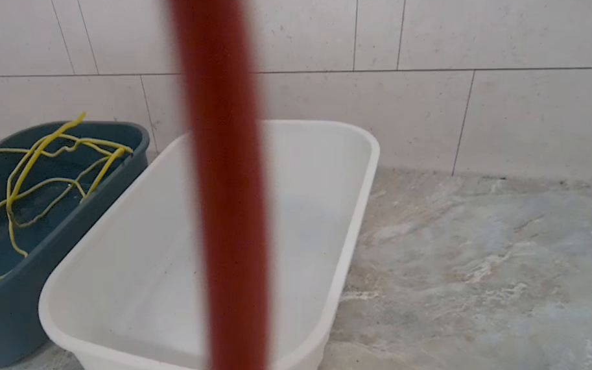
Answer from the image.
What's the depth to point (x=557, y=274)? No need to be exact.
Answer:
It's 12 inches away.
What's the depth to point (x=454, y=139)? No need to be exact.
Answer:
It's 18 inches away.
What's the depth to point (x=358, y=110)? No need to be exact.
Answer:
It's 18 inches away.
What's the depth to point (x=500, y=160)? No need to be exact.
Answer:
It's 18 inches away.
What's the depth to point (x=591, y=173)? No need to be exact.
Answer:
It's 17 inches away.
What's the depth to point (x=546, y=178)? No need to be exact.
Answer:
It's 17 inches away.
